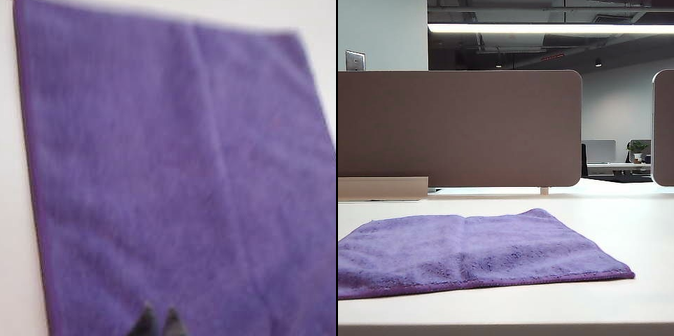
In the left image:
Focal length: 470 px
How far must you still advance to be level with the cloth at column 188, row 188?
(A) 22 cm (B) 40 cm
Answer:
A
